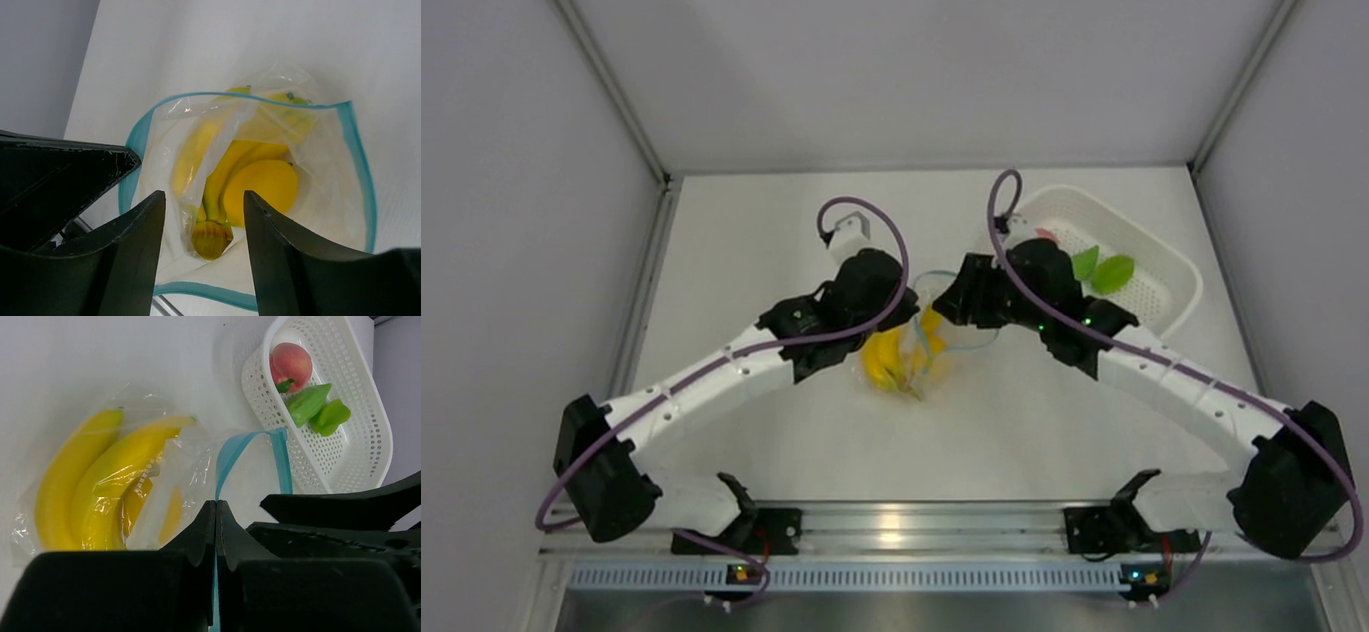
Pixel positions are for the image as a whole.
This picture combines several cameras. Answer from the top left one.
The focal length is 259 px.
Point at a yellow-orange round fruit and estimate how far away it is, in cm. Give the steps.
Location: (262, 188)
Edge pixels: (223, 202), (298, 179)
Size in the image = sqrt((298 - 223)^2 + (202 - 179)^2) = 78 px
True size ≈ 8.4 cm
Distance from the camera = focal length * true size / size in the image = 259 * 8.4 / 78 = 27.9 cm
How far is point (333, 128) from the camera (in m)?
0.287
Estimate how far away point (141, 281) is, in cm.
9.4
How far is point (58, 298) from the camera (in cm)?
4.8
